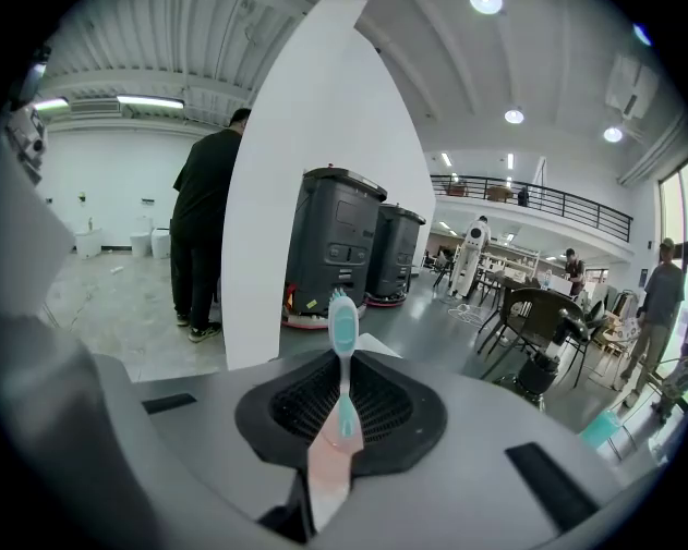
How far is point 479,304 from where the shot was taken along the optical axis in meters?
2.446

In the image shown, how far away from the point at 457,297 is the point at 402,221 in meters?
2.087

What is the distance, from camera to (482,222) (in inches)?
84.75

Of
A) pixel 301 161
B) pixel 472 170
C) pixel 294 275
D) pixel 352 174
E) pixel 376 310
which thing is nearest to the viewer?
pixel 301 161

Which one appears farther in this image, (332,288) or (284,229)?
(332,288)

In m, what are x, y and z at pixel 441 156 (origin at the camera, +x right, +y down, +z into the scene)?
(3.033, -3.696, 4.016)

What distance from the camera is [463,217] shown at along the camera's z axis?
4.210 meters

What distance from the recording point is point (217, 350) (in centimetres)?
94.4

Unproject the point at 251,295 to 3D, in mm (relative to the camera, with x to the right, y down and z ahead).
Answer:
(-357, 81, 587)

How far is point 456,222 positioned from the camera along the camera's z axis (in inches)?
177.92

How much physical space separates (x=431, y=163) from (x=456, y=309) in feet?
16.174

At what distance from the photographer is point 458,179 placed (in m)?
4.074

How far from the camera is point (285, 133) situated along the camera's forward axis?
0.457 metres

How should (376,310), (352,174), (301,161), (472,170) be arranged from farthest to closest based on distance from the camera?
(472,170), (376,310), (352,174), (301,161)

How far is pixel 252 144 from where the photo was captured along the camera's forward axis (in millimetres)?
407

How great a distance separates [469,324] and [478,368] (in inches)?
34.71

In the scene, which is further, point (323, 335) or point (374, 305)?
point (374, 305)

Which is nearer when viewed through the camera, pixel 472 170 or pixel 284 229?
pixel 284 229

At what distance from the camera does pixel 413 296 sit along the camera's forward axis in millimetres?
2260

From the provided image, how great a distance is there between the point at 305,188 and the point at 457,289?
298.1 cm

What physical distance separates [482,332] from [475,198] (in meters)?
4.257

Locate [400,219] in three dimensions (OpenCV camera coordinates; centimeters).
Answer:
(53.3, -52.1, 145.6)

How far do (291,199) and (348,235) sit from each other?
49.5cm
